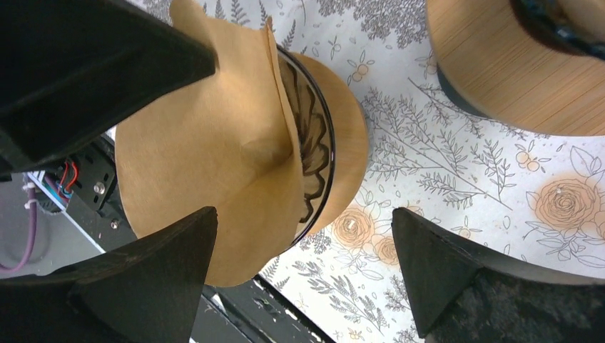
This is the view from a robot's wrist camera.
Measured from the camera, the spot at pixel column 398, row 236 sits behind the spot at pixel column 164, row 326 by 4 cm.
Comparing how far the spot at pixel column 260, row 59 and the spot at pixel column 494, row 138 are from the camera, the farther is the spot at pixel column 494, row 138.
Subtracting the depth of the spot at pixel column 12, row 151 from that of the spot at pixel column 223, row 44 gives 3 cm.
Looking through the camera, the spot at pixel column 113, row 22 is about 10 cm away.
Measured point to point, the spot at pixel column 164, row 326 and the spot at pixel column 494, row 138 are 26 cm apart.
